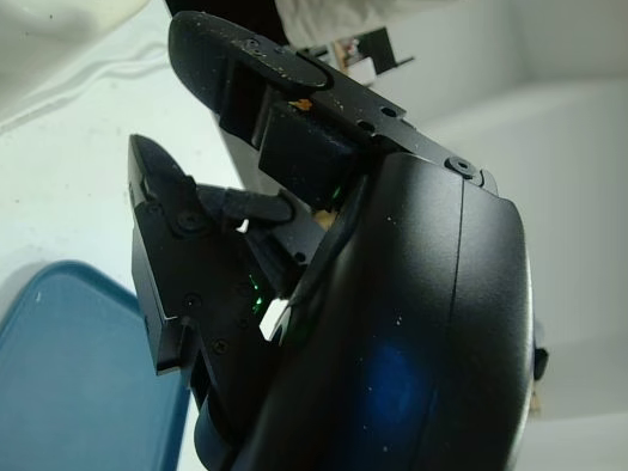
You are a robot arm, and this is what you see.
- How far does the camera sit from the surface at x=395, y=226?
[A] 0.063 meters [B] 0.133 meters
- [A]
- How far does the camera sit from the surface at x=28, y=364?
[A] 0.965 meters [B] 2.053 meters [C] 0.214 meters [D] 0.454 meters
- [C]
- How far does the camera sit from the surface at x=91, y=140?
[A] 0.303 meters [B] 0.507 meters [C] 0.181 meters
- [A]
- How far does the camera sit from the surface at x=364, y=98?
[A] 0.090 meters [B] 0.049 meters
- [A]
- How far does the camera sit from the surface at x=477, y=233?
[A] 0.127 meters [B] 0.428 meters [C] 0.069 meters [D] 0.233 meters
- [C]
